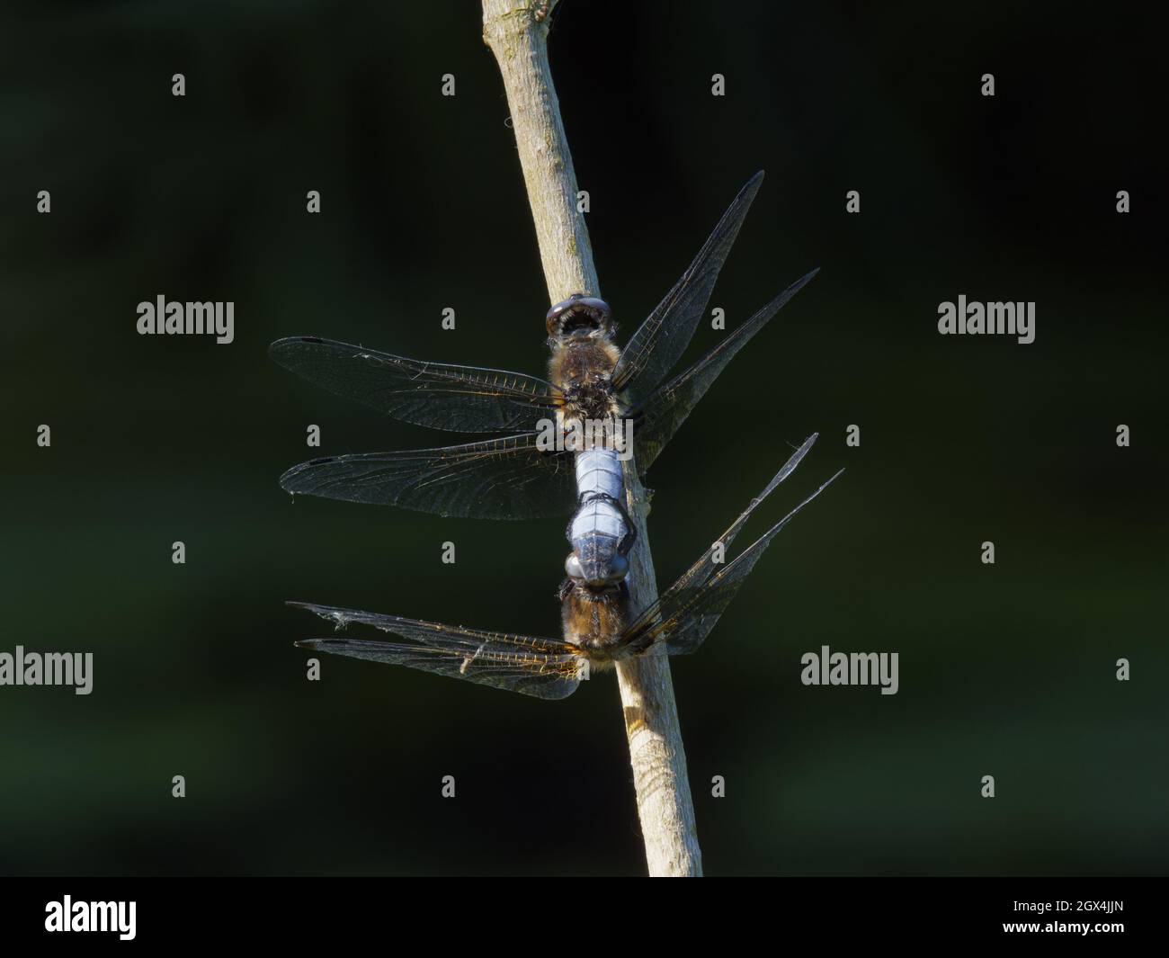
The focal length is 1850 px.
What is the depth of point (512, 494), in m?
0.229
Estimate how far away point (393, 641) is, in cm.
20.4
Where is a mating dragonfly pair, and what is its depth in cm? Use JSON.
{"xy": [545, 476], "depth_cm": 22.8}
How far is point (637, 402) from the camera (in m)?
0.222
